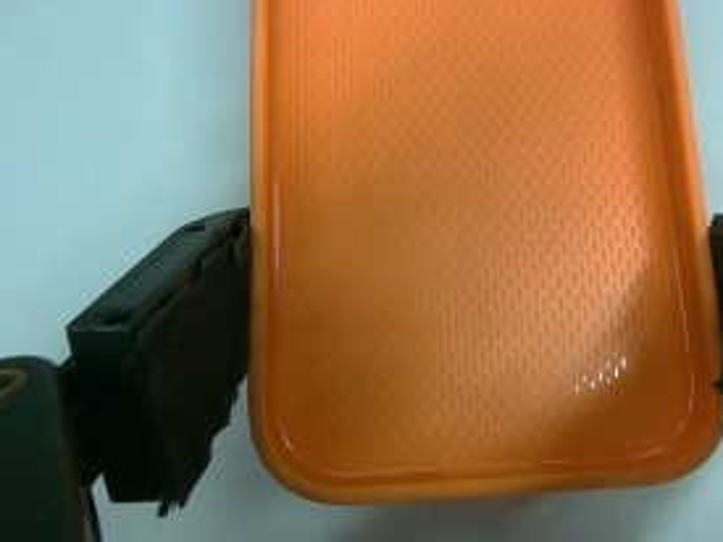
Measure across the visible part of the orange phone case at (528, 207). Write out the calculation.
Actual size ≈ 6.9 cm
Opposite edges: (253, 207), (703, 207)
Size in pixels = 703 - 253 = 450 px
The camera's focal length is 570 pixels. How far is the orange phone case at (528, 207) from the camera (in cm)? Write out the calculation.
Distance from the camera = focal length × actual size / size in pixels = 570 × 6.9 / 450 = 8.7 cm
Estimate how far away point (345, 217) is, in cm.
9.3
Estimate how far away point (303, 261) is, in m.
0.091
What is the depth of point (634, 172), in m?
0.093
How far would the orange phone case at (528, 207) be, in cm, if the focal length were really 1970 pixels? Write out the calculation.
Distance from the camera = focal length × actual size / size in pixels = 1970 × 6.9 / 450 = 30.2 cm
